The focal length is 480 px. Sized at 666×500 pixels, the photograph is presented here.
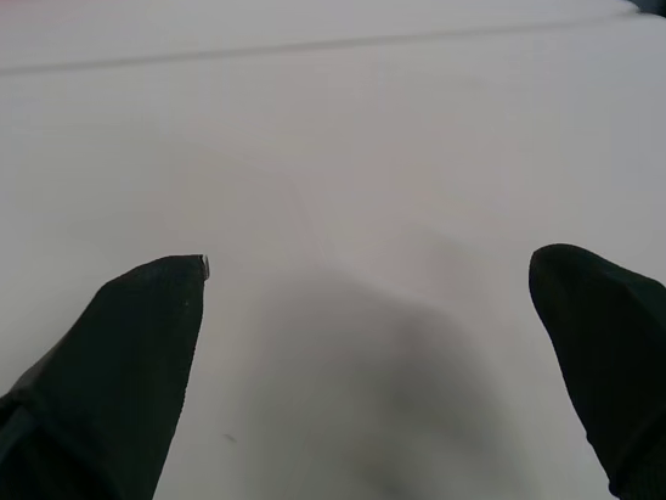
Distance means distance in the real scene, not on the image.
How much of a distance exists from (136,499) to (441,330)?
79 mm

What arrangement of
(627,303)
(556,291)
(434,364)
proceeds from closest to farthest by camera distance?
(627,303) → (556,291) → (434,364)

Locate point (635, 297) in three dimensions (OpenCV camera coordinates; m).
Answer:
(0.044, 0.007, 0.067)

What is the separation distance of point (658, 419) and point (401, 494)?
0.050m

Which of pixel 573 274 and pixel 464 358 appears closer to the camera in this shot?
pixel 573 274

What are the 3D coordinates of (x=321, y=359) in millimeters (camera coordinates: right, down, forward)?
(-3, 26, 116)

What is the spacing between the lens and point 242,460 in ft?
0.319

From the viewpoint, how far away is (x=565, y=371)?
0.278ft

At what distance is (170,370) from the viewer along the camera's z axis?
0.080 m

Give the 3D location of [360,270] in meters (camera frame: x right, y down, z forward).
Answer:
(0.008, 0.006, 0.137)

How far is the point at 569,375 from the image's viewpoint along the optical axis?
8.4 centimetres

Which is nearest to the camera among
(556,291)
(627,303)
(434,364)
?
(627,303)

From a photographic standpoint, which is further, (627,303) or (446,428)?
(446,428)

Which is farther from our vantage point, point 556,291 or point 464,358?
point 464,358

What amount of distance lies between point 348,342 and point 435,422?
0.028 m

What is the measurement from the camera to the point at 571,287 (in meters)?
0.083

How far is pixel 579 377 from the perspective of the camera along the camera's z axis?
0.081 metres

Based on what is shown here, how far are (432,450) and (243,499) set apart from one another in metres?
0.039

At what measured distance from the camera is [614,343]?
0.072 meters

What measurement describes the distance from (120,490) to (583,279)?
7.8 centimetres

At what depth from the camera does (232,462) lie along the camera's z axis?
9.7 cm

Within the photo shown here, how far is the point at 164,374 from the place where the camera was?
3.07 inches

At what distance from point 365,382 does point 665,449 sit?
0.062 m
